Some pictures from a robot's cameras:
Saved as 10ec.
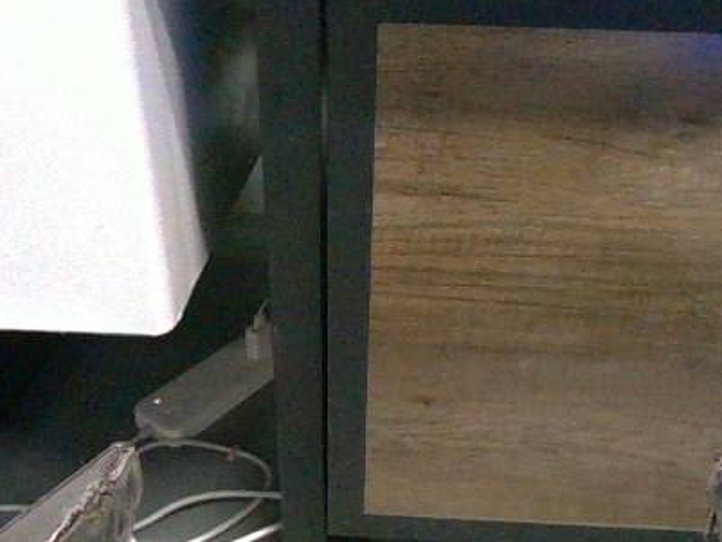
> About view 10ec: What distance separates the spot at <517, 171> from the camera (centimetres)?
About 43.8 cm.
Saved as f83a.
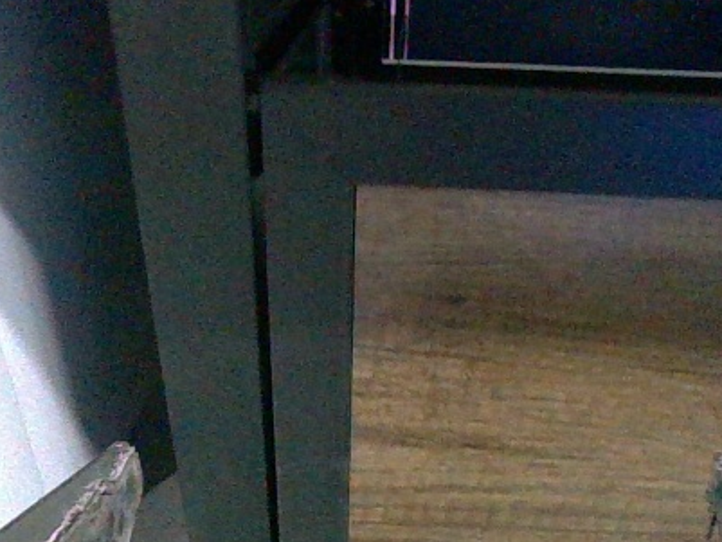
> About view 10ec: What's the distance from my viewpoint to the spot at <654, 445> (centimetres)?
Approximately 53.7 cm.
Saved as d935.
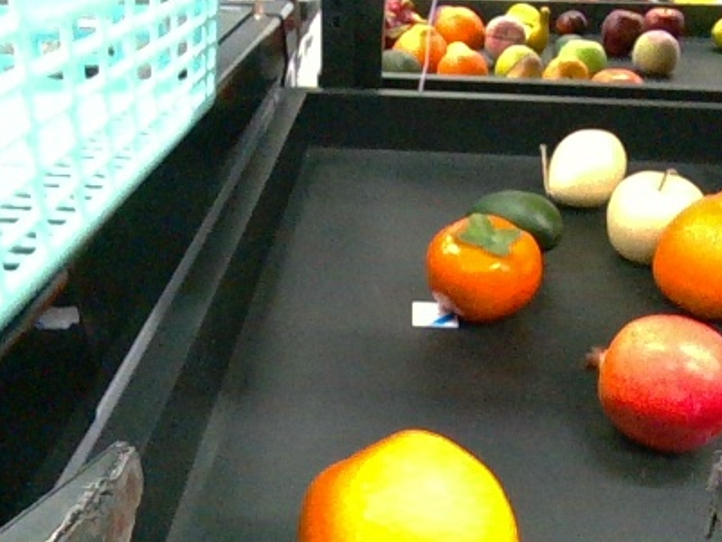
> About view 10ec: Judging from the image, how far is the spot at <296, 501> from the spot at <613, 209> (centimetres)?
Just about 36.7 cm.
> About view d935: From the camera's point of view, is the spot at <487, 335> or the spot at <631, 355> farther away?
That's the spot at <487, 335>.
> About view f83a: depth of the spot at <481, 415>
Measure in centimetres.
The depth is 24.5 cm.
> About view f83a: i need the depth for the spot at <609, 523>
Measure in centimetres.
It's about 26.8 cm away.
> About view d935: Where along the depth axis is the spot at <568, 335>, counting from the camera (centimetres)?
I'd estimate 56.4 cm.
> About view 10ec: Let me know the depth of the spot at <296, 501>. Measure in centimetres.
Depth: 62.2 cm.
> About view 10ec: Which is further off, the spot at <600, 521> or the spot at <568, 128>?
Farther: the spot at <600, 521>
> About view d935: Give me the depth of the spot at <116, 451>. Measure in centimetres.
The depth is 9.3 cm.
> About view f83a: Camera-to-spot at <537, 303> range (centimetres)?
The depth is 22.0 cm.
